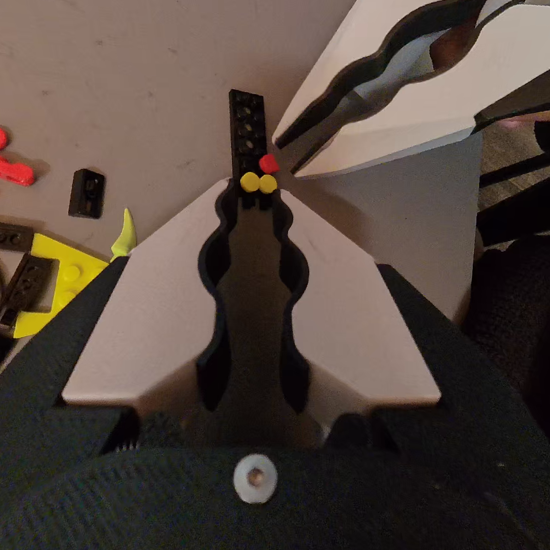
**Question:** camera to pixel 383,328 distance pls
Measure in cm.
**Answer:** 8.0 centimetres

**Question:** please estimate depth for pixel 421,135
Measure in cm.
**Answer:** 12.4 centimetres

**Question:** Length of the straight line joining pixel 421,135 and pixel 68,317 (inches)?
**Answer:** 4.7 inches

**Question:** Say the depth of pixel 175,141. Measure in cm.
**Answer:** 14.1 centimetres

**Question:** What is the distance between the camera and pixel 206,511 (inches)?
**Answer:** 2.0 inches

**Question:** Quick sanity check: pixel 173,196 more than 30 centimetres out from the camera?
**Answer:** nope

